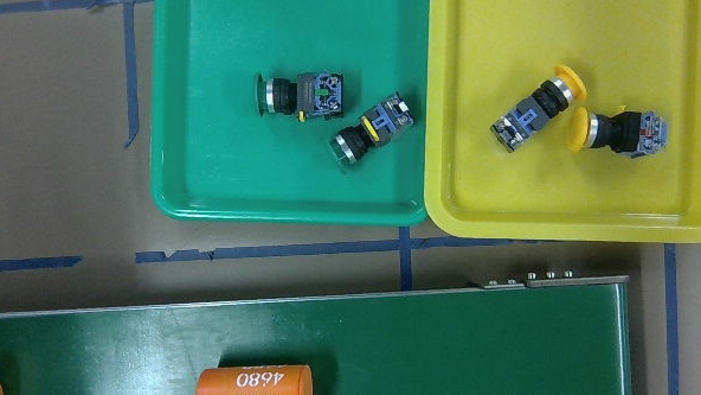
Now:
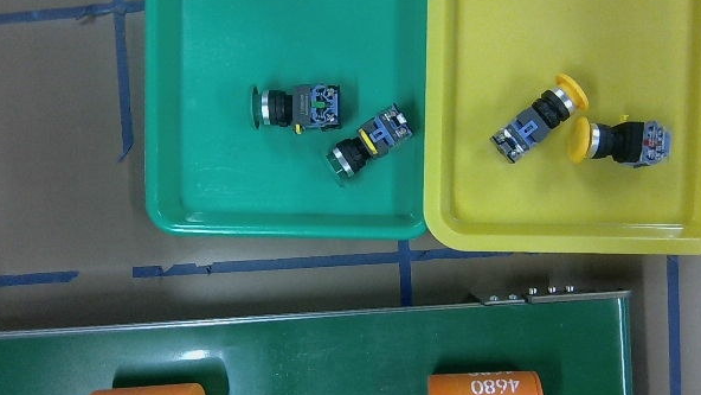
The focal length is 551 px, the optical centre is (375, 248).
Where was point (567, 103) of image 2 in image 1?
[566, 93]
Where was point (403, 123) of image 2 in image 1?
[405, 111]
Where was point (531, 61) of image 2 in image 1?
[530, 52]
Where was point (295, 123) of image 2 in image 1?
[299, 111]
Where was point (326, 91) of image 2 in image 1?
[329, 80]
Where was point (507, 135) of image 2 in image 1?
[507, 124]
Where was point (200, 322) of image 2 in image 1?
[203, 304]
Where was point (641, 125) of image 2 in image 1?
[638, 115]
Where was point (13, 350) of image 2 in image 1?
[17, 330]
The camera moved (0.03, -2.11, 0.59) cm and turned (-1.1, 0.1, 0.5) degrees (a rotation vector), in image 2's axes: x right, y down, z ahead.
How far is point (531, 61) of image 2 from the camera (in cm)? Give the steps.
Match in image 1: (530, 52)
Lens distortion: small
Corrected for the turn = (530, 52) rotated by (1.1, -0.1, -0.5) degrees = (528, 39)
Disparity in y = 39 - 61 = -22 px
Pixels from centre = 39 - 248 = -209 px
Depth = (focal length * move down - pixels from centre * move ahead) / disparity = (551 * (-2.11) - (-209) * 0.59) / (-22) = (-1162.61 - (-123.31)) / (-22) = -1039.3 / (-22) = 47.2 cm
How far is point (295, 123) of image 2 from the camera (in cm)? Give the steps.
Match in image 1: (299, 111)
Lens distortion: small
Corrected for the turn = (299, 111) rotated by (1.1, -0.1, -0.5) degrees = (296, 100)
Disparity in y = 100 - 123 = -23 px
Pixels from centre = 100 - 248 = -148 px
Depth = (focal length * move down - pixels from centre * move ahead) / disparity = (551 * (-2.11) - (-148) * 0.59) / (-23) = (-1162.61 - (-87.32)) / (-23) = -1075.29 / (-23) = 46.8 cm
